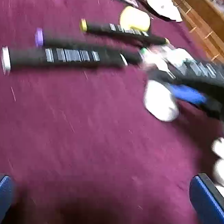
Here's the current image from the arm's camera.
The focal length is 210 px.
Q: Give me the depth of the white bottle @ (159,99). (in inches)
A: 9
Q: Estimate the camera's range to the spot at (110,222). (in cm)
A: 15
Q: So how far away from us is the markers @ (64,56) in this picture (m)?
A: 0.20
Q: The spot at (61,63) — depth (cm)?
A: 20
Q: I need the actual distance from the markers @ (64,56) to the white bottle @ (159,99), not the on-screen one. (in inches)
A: 5
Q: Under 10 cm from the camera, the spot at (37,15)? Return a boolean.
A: false
